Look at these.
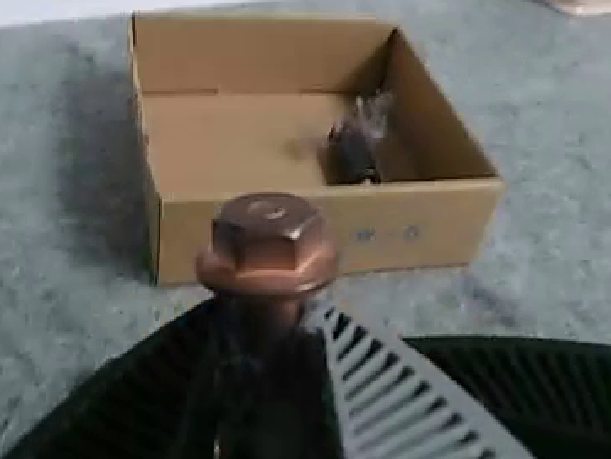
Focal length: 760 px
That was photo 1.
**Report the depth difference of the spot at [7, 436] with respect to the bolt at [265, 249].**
around 0.160 m

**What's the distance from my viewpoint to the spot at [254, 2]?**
around 0.540 m

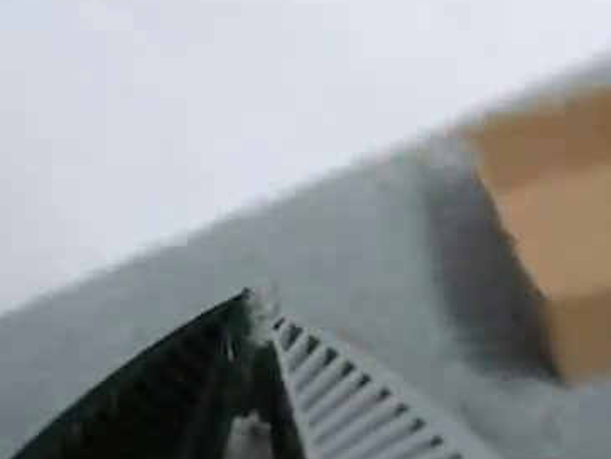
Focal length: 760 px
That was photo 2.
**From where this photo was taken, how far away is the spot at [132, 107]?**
around 0.483 m

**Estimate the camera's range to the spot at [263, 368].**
around 0.117 m

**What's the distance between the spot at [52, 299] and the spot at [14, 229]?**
around 0.057 m

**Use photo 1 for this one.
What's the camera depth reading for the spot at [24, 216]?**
around 0.345 m

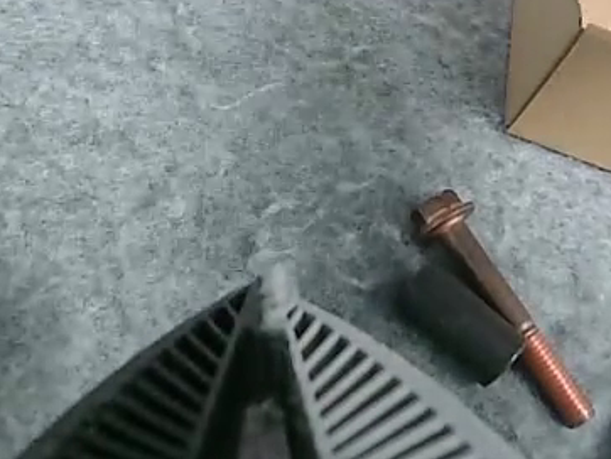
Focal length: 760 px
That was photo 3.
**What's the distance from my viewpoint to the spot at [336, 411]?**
around 0.097 m

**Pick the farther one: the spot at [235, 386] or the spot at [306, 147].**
the spot at [306, 147]

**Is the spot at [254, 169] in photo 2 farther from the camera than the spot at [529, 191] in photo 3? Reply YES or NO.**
YES

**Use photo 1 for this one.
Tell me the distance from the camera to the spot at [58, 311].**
around 0.308 m

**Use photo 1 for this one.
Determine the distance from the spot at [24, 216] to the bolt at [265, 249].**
around 0.269 m

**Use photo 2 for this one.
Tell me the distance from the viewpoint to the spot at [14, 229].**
around 0.505 m

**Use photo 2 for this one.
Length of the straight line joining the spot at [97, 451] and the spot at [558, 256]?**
around 0.326 m

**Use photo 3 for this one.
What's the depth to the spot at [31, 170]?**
around 0.205 m

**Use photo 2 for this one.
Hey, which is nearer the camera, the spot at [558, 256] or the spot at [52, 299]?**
the spot at [558, 256]

